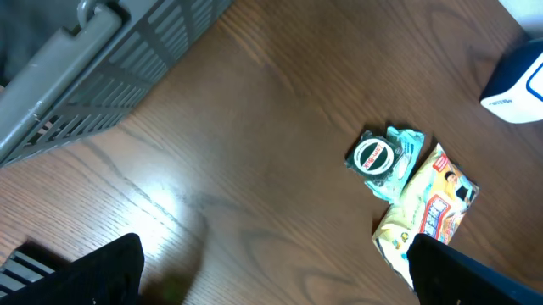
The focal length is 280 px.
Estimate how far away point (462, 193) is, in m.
0.442
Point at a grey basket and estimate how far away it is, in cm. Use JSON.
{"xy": [47, 97], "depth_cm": 12.2}
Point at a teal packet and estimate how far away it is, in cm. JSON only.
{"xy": [408, 139], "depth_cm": 42.1}
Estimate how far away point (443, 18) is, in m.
0.446
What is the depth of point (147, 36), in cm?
19.7
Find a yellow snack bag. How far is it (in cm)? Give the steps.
Position in the image: (439, 193)
Opposite edges: (389, 263), (459, 171)
Size in pixels = sqrt((459 - 389)^2 + (263 - 171)^2) = 116 px
True size: about 18.6 cm
Depth = focal length * true size / size in pixels = 280 * 18.6 / 116 = 44.9 cm
